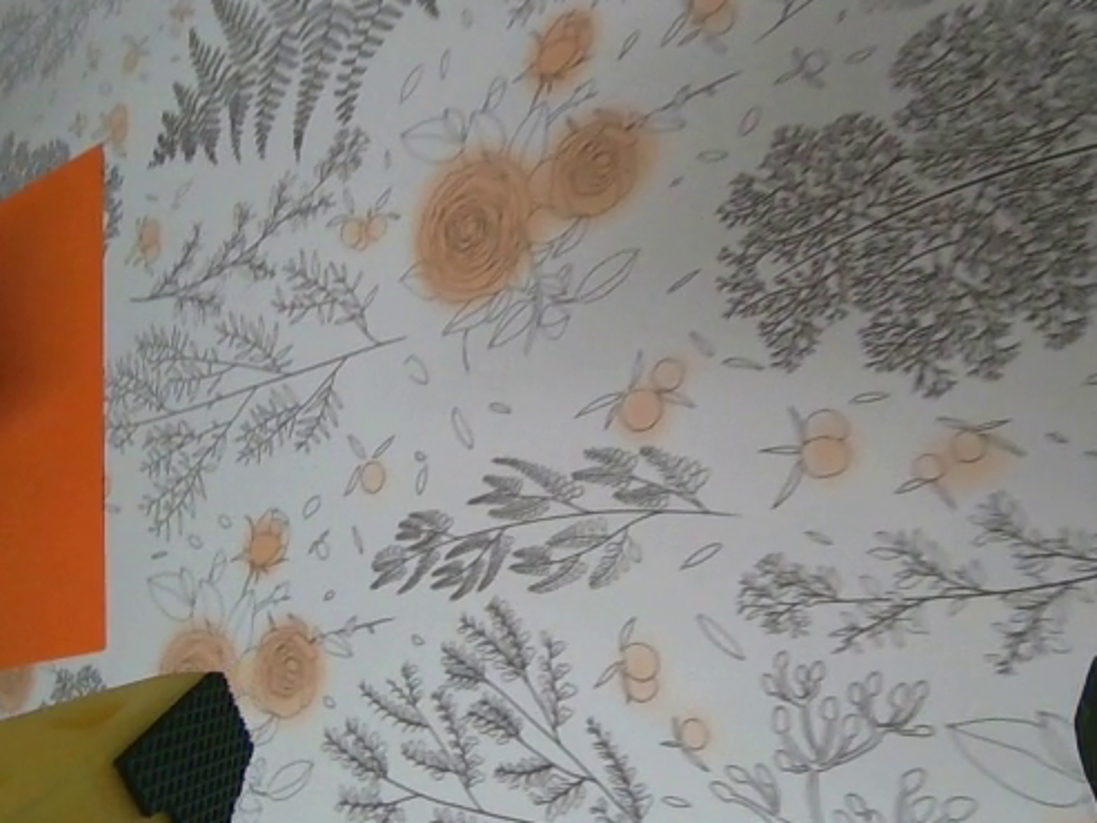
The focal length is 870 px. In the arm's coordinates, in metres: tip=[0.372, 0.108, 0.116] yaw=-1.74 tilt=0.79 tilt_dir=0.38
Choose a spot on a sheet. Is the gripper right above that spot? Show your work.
Sheet: pixel (16, 421)
Spot straight below the gripper: (889, 632)
Gap right in the image ≈ -0.338 m
Gap up in the image ≈ 0.075 m
Image right, in the arm's axes = (cos(yaw), sin(yaw)) = (cos(-1.74), sin(-1.74)) = (-0.168, -0.986)
Image up, in the arm's axes = (-sin(yaw), cos(yaw)) = (0.986, -0.168)
Move = gap right * image right + gap up * image up = -0.338 * (-0.168, -0.986) + 0.075 * (0.986, -0.168) = (0.131, 0.321) m
Goal = tip + move = (0.372, 0.108) + (0.131, 0.321) = (0.503, 0.429) m
Length of the move = sqrt(0.131^2 + 0.321^2) = 0.347 m
Lined up (within 0.02 m)? 0.347 >= 0.02, so no
